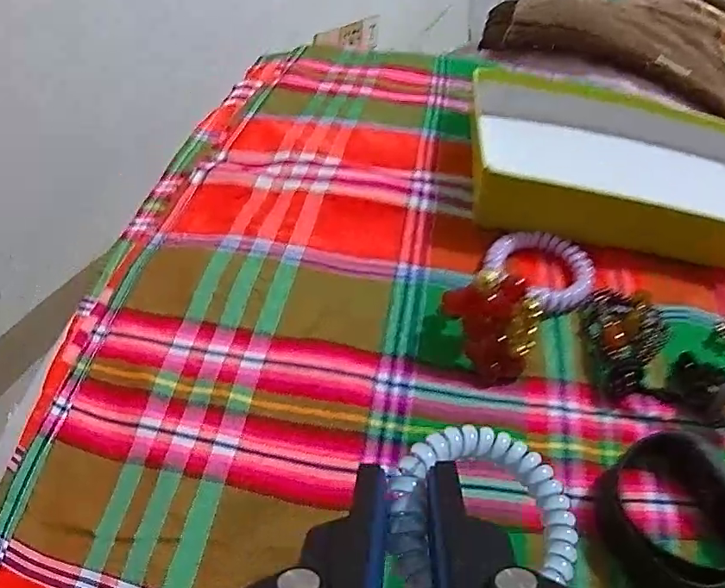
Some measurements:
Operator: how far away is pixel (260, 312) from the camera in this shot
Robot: ~21.6 cm
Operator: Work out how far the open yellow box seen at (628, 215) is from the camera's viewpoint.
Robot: ~23.5 cm
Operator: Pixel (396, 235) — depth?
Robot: ~25.4 cm
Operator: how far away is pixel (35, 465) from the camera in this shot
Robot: ~16.1 cm
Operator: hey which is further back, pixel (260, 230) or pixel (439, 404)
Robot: Pixel (260, 230)
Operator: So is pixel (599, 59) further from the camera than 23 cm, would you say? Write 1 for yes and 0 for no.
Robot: 1
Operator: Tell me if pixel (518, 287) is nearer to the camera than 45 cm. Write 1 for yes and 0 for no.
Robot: 1
